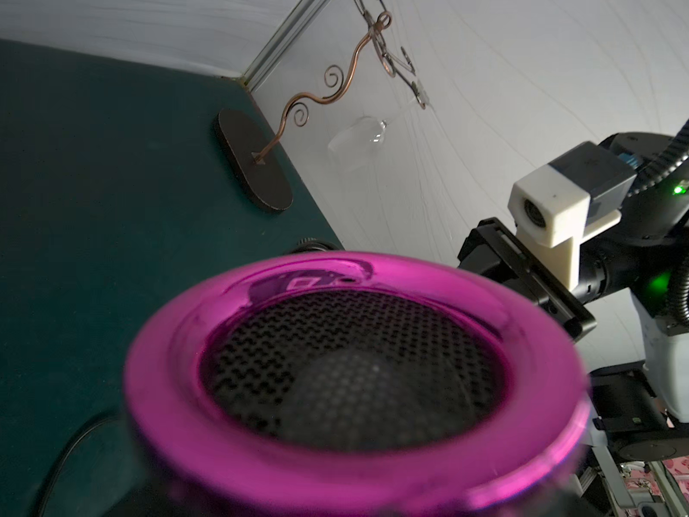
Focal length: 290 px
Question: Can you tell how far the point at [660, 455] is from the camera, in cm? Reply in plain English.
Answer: Roughly 37.7 cm from the viewpoint.

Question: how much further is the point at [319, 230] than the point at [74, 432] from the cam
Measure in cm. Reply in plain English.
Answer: The point at [319, 230] sits 41.8 cm further back.

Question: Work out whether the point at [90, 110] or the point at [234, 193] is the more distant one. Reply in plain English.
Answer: The point at [234, 193] sits farther back.

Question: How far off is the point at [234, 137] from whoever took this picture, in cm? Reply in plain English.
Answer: About 54.4 cm.

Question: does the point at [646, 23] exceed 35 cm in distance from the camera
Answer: Yes.

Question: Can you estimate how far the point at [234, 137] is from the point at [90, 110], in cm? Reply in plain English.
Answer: Just about 21.2 cm.

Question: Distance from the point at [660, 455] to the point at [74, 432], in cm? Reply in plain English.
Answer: Somewhere around 65.9 cm.

